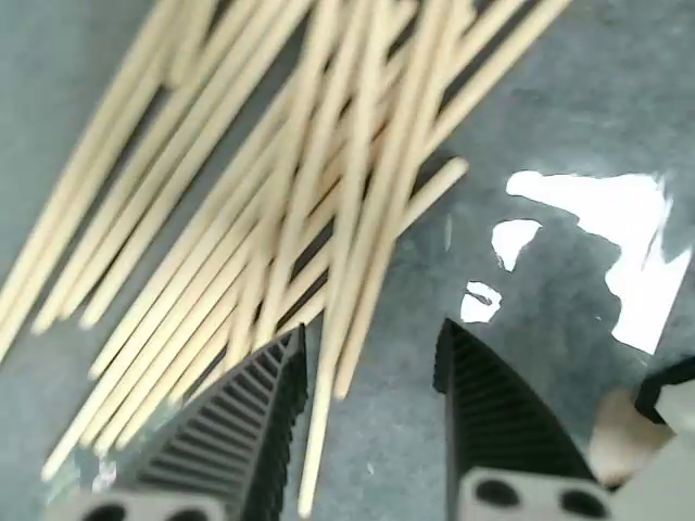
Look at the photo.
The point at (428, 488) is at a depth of 8 inches.
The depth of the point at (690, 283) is 6 inches.
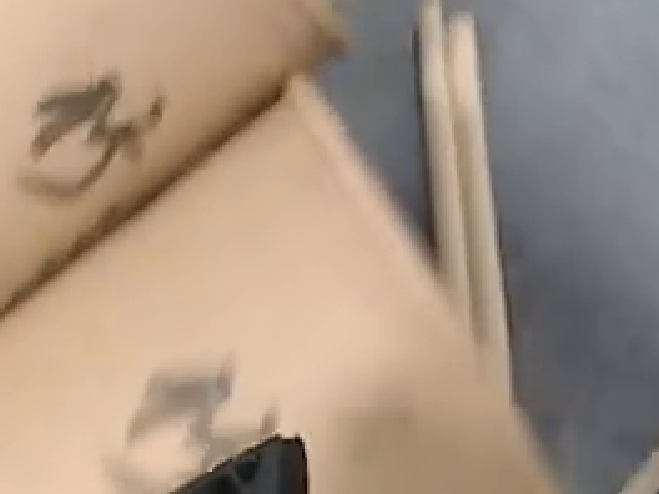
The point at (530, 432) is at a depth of 8 inches.
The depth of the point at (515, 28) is 9 inches.
